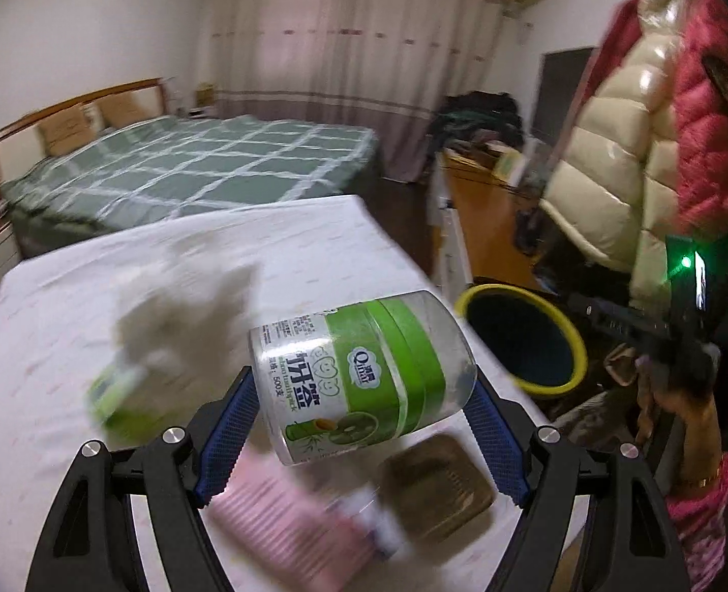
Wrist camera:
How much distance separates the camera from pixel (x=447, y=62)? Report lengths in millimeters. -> 2213 mm.
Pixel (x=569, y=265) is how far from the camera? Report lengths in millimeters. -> 674 mm.
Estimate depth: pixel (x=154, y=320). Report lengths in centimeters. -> 17.3 cm.
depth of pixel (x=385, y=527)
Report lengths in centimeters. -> 17.3 cm.
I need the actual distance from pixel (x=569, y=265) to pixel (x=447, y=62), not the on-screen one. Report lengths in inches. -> 101.8 in.
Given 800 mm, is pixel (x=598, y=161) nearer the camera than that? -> Yes.
